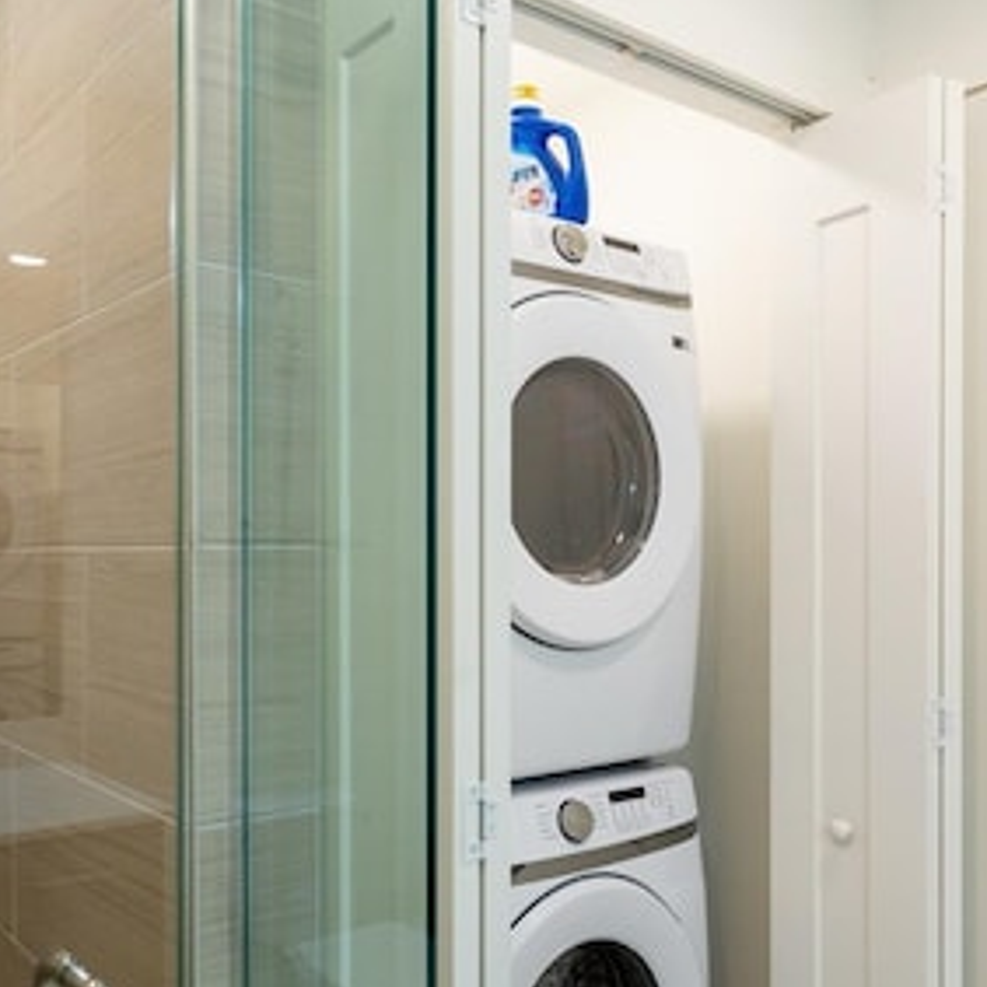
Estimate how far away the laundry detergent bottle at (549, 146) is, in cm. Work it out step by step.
Edge pixels: (534, 85), (541, 213)
True size ≈ 19.4 cm
Size in the image = √((541 − 534)² + (213 − 85)²) = 128 px
Focal length ≈ 1020 px
Depth = focal length × true size ÷ size in the image = 1020 × 19.4 ÷ 128 = 154.6 cm
